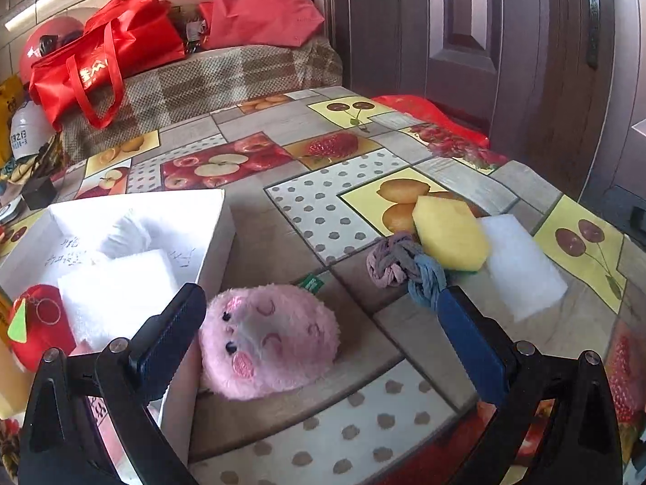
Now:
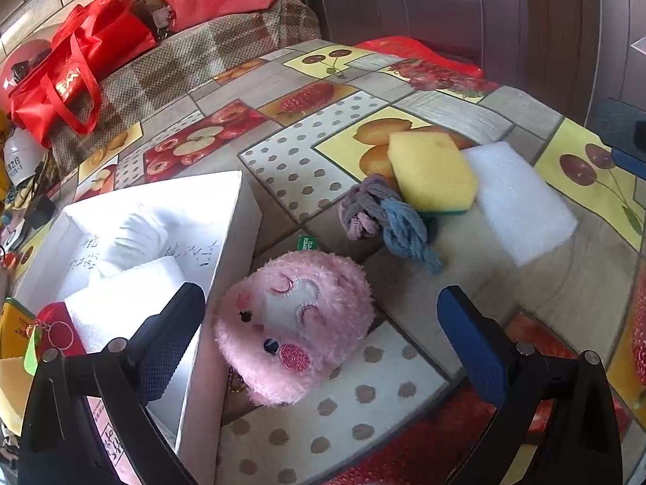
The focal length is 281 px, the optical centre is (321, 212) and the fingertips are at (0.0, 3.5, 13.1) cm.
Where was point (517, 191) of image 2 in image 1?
[519, 257]
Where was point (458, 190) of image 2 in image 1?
[475, 253]
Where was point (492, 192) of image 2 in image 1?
[499, 257]
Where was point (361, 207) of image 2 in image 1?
[395, 259]
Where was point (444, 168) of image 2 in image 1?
[463, 233]
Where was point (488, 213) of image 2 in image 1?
[494, 275]
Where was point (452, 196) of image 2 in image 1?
[469, 258]
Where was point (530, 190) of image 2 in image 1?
[530, 257]
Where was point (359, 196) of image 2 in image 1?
[395, 249]
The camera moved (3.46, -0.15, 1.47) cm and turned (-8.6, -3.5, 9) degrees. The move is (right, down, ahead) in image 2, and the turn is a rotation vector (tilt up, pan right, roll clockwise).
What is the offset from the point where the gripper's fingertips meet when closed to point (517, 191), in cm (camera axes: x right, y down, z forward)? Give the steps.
Same point in image 1: (519, 257)
Lens distortion: too large to triangulate
Estimated depth: about 14.3 cm
Right of the camera: about 12.2 cm
Down from the camera: about -1.3 cm
From the fingertips = (right, down, depth) - fingertips = (12.2, -1.3, 14.3) - (0.0, 3.5, 13.1) = (12.2, -4.8, 1.2) cm
Is that point where the fingertips would close? no
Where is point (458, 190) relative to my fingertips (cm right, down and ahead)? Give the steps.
Same point in image 1: (475, 253)
Lens distortion: too large to triangulate
Estimated depth: about 14.4 cm
Right of the camera: about 7.7 cm
Down from the camera: about -1.2 cm
From the fingertips = (right, down, depth) - fingertips = (7.7, -1.2, 14.4) - (0.0, 3.5, 13.1) = (7.7, -4.7, 1.3) cm
Is that point where the fingertips would close? no
